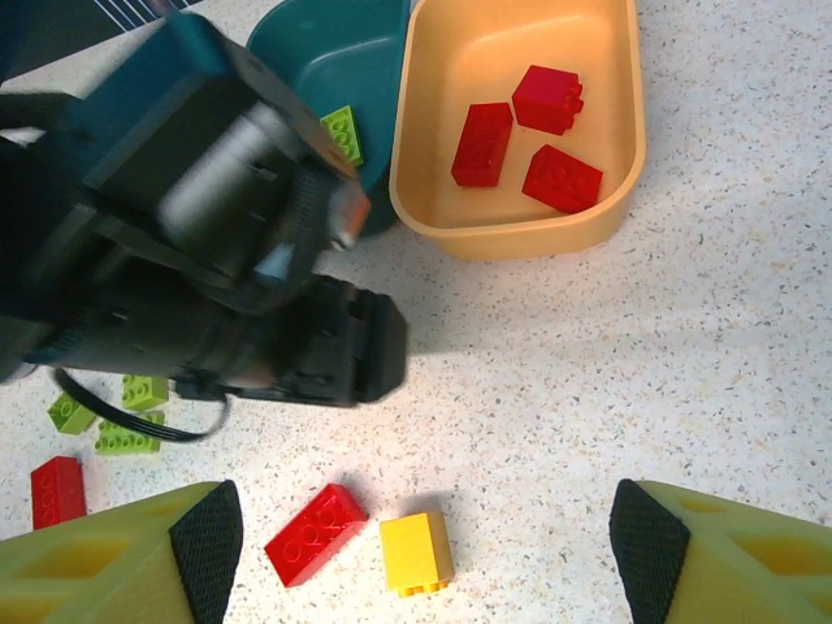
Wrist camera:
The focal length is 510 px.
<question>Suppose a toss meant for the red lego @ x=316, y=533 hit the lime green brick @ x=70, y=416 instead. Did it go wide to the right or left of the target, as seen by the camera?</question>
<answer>left</answer>
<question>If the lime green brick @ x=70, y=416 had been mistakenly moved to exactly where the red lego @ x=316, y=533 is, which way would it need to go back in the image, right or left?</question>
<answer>left</answer>
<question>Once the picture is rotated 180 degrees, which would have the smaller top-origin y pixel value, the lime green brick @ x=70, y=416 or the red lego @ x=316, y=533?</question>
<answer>the red lego</answer>
